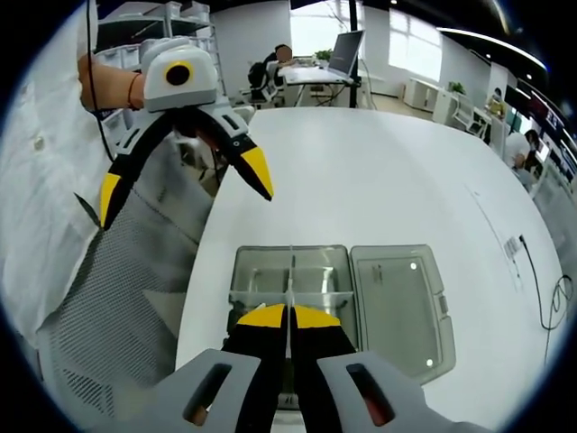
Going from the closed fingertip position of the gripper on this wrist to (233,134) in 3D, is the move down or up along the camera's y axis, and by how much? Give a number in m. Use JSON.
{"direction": "up", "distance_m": 0.143}

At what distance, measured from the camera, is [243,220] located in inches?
11.28

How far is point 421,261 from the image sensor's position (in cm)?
19.2

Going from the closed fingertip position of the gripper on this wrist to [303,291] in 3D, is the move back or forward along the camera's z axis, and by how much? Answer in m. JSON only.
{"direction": "forward", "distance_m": 0.083}

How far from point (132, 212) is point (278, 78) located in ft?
8.85

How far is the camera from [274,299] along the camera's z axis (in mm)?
162

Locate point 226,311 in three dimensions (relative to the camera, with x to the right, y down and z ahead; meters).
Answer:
(-0.073, 0.107, 0.197)

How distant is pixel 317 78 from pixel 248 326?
808 millimetres

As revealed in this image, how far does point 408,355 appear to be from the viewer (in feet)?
0.42

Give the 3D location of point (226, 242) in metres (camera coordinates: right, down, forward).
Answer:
(-0.090, 0.031, 0.262)

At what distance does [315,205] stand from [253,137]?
300 millimetres

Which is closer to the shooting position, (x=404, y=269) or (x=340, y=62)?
(x=404, y=269)

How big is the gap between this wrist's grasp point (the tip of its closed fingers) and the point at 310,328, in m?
0.05

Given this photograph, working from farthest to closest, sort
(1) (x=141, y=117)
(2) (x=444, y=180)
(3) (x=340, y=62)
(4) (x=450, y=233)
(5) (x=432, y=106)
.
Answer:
1. (5) (x=432, y=106)
2. (3) (x=340, y=62)
3. (2) (x=444, y=180)
4. (4) (x=450, y=233)
5. (1) (x=141, y=117)

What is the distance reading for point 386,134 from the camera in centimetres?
46.5

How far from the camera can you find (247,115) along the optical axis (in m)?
1.21

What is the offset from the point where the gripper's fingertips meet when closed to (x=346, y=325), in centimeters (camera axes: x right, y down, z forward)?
(5.3, 4.3, 3.9)

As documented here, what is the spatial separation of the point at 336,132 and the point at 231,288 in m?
0.47

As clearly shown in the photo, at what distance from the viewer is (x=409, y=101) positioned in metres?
3.15

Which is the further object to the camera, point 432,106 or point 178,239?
point 432,106

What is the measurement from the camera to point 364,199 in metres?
0.30

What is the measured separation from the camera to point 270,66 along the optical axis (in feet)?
5.59

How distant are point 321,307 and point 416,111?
15.494 ft

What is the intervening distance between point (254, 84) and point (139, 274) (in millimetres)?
2371

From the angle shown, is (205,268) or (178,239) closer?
(205,268)

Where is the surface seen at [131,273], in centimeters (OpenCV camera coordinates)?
(-19.9, 6.7, 17.2)

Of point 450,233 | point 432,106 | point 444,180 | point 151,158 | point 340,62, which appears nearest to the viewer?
point 151,158
